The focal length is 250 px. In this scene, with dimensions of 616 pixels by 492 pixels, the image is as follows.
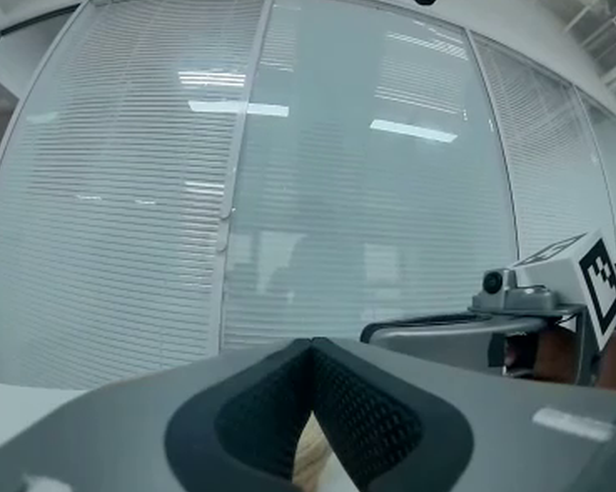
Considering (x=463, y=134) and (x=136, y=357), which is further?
(x=463, y=134)

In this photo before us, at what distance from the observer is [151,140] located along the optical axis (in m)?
0.73

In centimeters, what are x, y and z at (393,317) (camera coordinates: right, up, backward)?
(26.1, -22.6, -75.1)

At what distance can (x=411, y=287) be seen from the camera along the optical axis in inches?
30.25

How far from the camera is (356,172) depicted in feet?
2.59

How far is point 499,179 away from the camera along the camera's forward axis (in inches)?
33.81

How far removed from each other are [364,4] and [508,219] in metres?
1.23

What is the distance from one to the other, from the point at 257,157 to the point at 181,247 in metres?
0.36

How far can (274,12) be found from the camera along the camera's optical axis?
83.9 cm

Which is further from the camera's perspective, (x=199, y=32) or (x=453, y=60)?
(x=453, y=60)

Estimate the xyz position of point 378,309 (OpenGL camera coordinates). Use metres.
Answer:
(0.212, -0.196, -0.749)

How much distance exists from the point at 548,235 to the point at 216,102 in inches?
58.34

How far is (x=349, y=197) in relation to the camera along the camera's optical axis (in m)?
0.78

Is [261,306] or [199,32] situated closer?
[261,306]

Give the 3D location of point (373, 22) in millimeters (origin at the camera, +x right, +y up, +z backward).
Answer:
(304, 1043, -889)

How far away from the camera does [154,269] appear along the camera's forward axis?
2.269 feet

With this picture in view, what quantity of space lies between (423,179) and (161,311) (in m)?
0.95

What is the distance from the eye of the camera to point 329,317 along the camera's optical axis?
2.400 ft

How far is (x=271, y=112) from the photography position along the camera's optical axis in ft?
2.56

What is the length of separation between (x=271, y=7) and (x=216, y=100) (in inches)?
23.23

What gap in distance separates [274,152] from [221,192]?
0.21 metres
